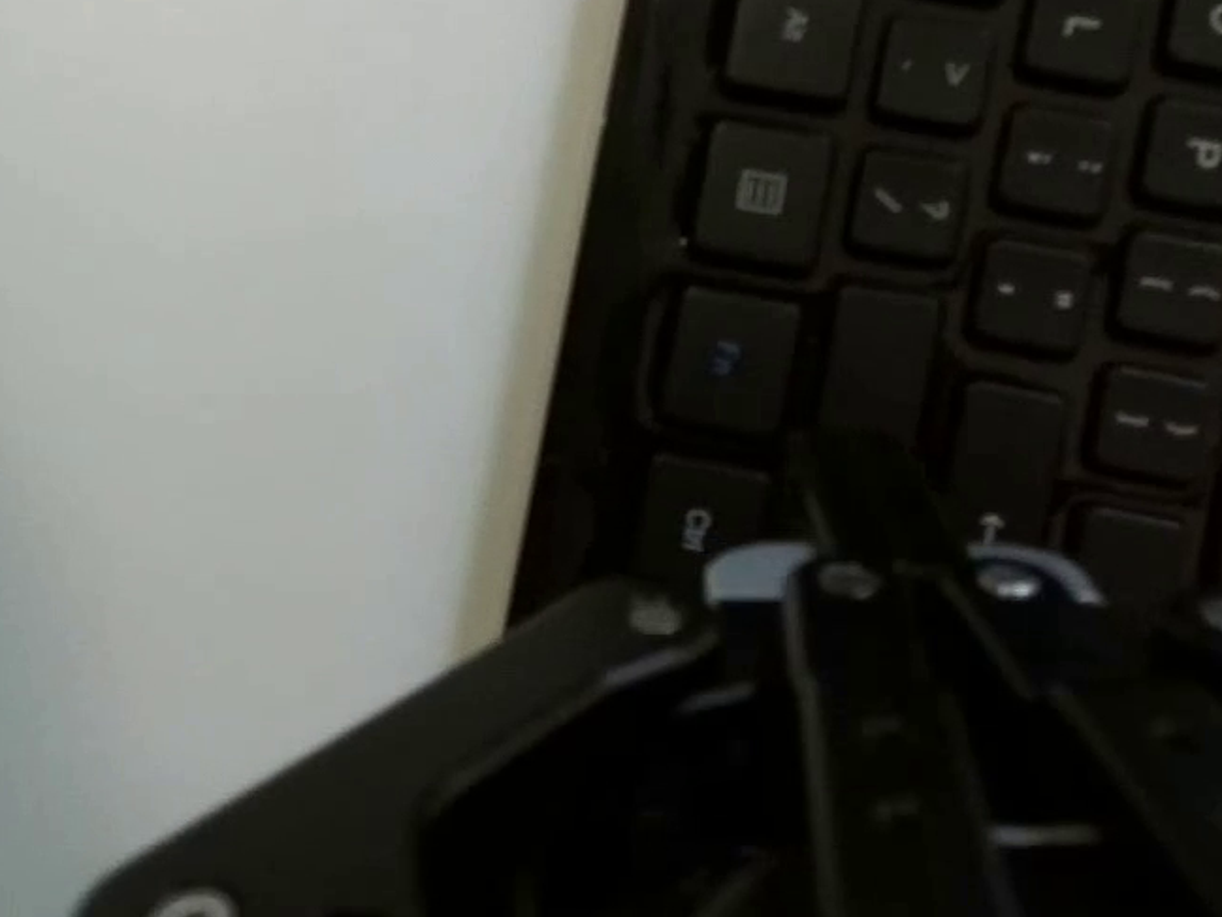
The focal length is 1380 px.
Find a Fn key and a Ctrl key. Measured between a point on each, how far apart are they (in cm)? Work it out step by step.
Fn key: at (727, 360), depth ≈ 19.2 cm
Ctrl key: at (697, 511), depth ≈ 19.2 cm
Gap in the image plane ≈ 2.1 cm
Depth gap = 19.2 − 19.2 = 0.0 cm
Straight-line distance = √(gap in the image plane² + depth gap²) = √(2.1² + 0.0²) = 2.1 cm
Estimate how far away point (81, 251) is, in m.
0.204
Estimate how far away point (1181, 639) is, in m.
0.118
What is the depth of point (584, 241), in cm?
19.8
